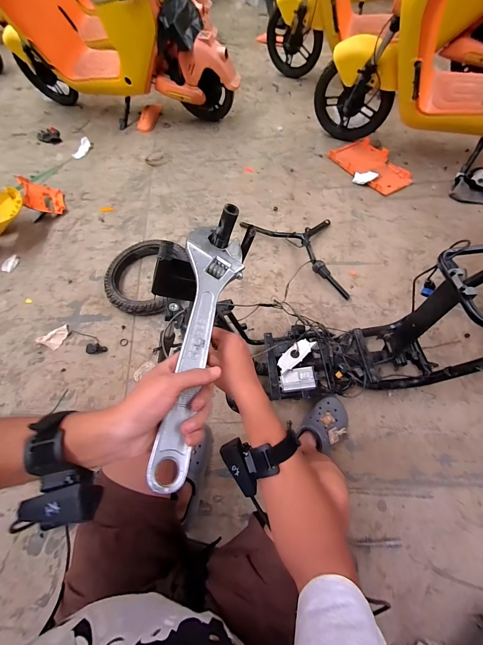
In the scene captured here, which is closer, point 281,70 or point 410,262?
point 410,262

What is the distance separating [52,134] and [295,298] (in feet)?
6.204

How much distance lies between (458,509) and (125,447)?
906mm

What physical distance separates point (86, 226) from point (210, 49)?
3.540 ft

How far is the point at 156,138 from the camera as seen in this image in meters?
1.634

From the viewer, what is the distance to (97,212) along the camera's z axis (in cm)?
136.2

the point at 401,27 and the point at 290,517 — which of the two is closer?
the point at 290,517

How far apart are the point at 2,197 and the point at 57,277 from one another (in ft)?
1.463

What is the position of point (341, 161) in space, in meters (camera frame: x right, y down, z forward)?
(0.516, -0.836, 1.376)

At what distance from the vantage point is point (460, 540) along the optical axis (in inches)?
26.77

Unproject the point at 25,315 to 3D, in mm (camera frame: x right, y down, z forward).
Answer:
(-874, -28, 1072)

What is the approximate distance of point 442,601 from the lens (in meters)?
0.635

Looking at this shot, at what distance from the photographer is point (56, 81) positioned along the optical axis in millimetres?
1763

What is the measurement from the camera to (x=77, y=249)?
1.247m

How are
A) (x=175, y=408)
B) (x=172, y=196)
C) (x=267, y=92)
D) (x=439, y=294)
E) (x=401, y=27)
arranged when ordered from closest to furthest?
(x=175, y=408) < (x=439, y=294) < (x=401, y=27) < (x=172, y=196) < (x=267, y=92)

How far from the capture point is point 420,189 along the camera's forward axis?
1274 millimetres

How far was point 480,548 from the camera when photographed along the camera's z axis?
670mm

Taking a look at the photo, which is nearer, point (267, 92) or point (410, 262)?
point (410, 262)

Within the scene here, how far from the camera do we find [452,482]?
2.420ft

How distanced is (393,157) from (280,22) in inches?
48.45

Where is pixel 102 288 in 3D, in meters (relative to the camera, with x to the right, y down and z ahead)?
(-0.571, -0.141, 1.093)

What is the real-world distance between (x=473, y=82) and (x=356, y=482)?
1.666 meters

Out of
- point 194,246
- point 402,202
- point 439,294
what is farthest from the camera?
point 402,202
